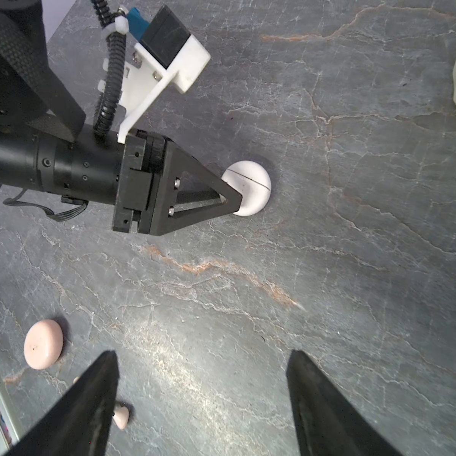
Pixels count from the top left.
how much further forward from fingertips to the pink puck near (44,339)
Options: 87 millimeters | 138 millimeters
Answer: 138 millimeters
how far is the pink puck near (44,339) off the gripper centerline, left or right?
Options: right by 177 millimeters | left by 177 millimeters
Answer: left by 177 millimeters
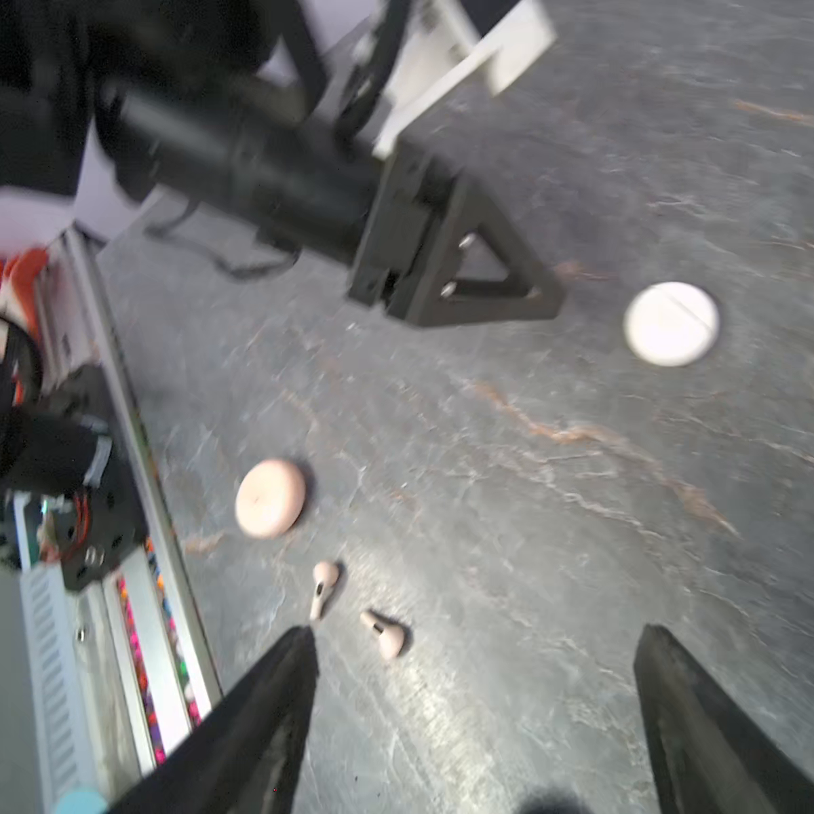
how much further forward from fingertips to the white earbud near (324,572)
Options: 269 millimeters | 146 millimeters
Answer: 146 millimeters
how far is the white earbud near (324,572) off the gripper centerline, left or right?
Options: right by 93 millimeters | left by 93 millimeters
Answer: left by 93 millimeters
